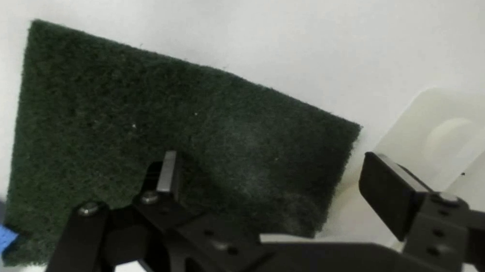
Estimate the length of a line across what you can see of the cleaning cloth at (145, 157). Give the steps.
Real size ≈ 17.1 cm
Edges: (15, 141), (338, 181)
Apparent size = √((338 - 15)² + (181 - 141)²) = 325 px
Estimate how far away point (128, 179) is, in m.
0.18
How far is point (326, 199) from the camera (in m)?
0.21
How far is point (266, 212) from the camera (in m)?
0.20
